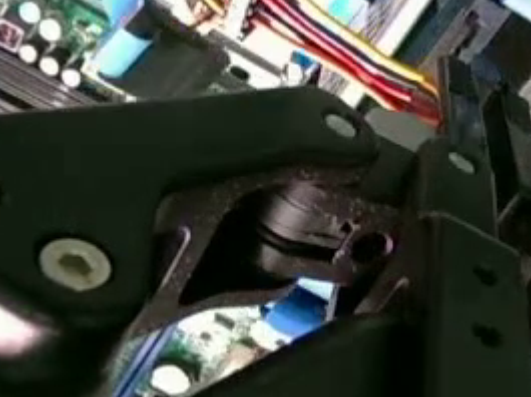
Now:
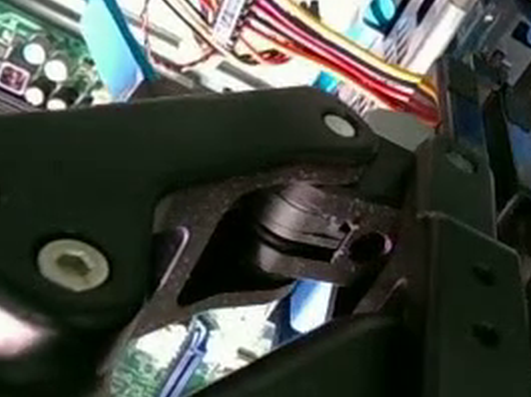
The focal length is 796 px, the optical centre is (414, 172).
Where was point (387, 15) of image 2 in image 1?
out of view
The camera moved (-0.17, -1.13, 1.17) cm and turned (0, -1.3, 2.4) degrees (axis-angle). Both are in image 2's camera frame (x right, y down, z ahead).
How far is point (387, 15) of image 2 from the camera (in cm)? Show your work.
In image 1: out of view, so can't triangulate
Estimated depth ≈ 22.3 cm
